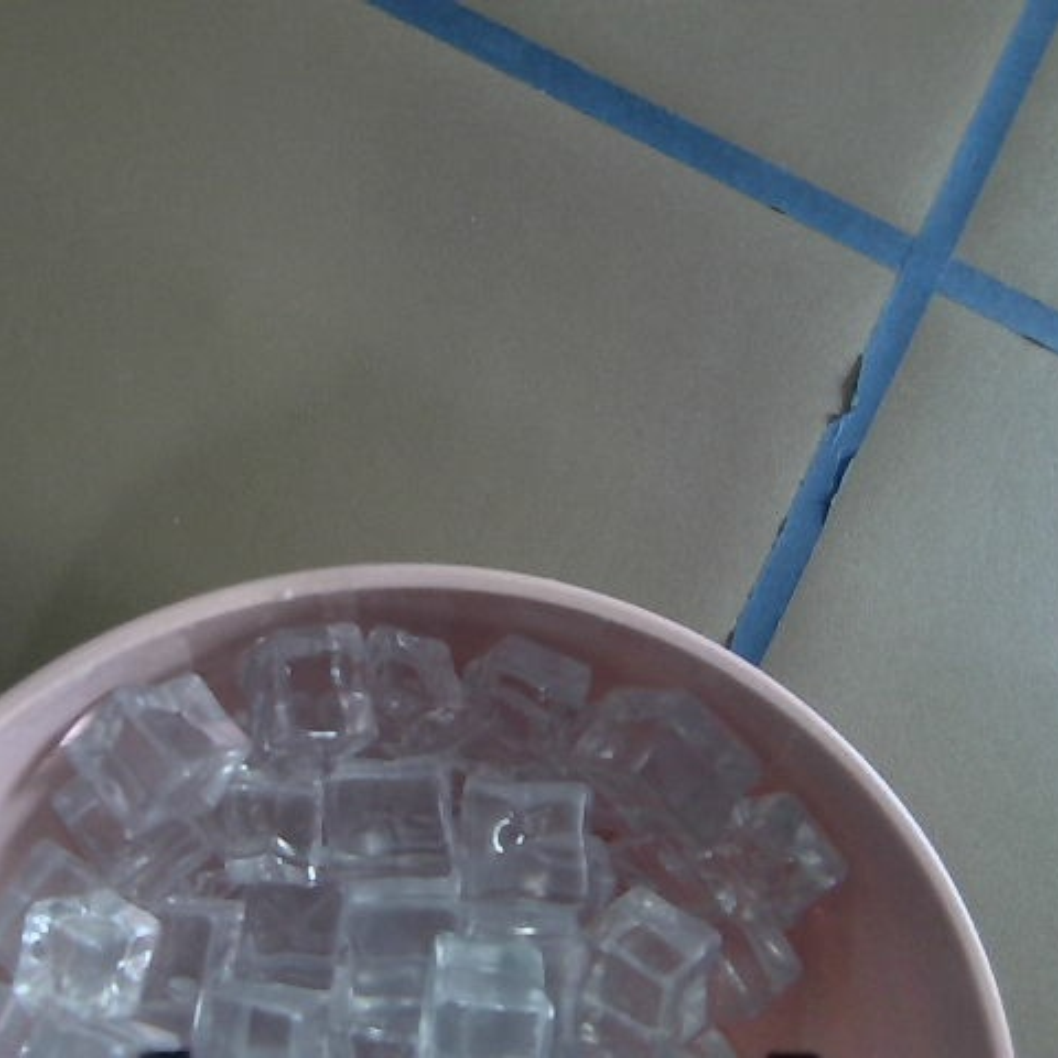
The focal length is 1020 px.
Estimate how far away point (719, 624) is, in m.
0.26
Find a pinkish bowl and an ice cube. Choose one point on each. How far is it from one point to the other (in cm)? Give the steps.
Pinkish bowl: at (900, 981), depth ≈ 18.2 cm
Ice cube: at (159, 748), depth ≈ 19.4 cm
Difference across the image ≈ 14.1 cm
Depth difference = 19.4 − 18.2 = 1.2 cm
Straight-line distance = √(difference across the image² + depth difference²) = √(14.1² + 1.2²) = 14.2 cm
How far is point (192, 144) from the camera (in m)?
0.25
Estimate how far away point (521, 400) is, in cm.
25.6
